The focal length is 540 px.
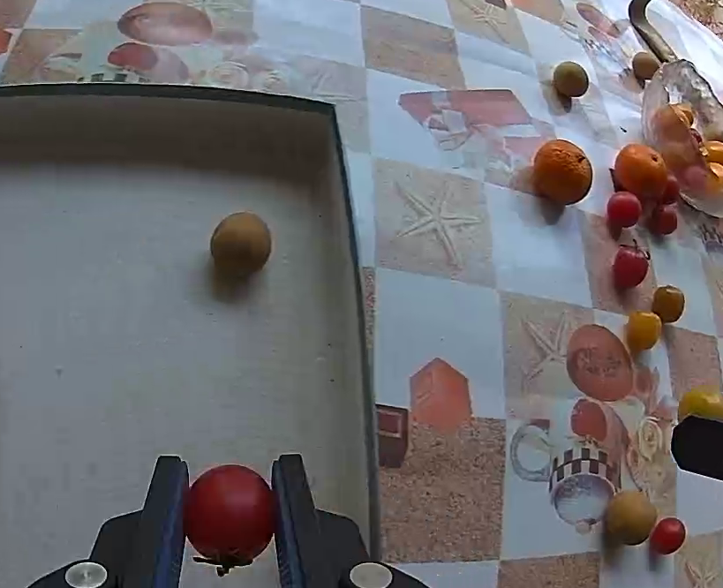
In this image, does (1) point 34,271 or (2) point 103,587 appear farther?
(1) point 34,271

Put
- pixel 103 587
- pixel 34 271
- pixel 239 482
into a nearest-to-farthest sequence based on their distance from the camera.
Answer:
pixel 103 587
pixel 239 482
pixel 34 271

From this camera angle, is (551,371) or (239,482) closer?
(239,482)

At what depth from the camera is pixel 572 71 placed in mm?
333

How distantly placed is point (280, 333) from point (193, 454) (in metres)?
0.058

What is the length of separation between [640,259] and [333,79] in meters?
0.196

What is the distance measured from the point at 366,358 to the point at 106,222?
0.387 ft

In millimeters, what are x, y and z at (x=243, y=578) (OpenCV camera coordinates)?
(-38, 101, 171)

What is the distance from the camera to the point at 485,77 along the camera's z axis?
1.065 feet

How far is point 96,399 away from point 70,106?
126 millimetres

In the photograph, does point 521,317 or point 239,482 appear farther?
point 521,317

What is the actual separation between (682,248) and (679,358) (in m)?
0.085

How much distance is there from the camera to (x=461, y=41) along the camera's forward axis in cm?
33.2

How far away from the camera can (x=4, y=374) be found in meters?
0.168

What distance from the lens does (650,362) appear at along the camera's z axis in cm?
28.3

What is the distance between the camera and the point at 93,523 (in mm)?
160

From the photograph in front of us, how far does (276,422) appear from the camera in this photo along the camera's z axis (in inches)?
7.77

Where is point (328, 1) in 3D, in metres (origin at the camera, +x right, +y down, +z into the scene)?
(-0.011, -0.182, 0.307)

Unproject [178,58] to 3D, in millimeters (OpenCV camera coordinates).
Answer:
(-88, -124, 253)

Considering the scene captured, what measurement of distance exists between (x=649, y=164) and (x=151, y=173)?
0.292 m

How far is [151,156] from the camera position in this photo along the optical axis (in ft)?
0.729

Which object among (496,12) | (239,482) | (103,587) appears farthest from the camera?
(496,12)

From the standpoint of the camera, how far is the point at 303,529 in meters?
0.092
